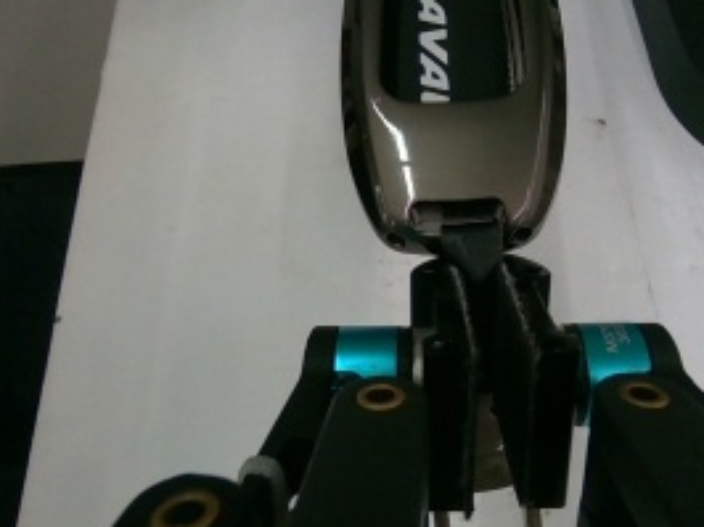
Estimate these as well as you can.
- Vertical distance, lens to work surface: 24 cm
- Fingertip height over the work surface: 13 cm
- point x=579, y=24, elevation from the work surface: 0 cm
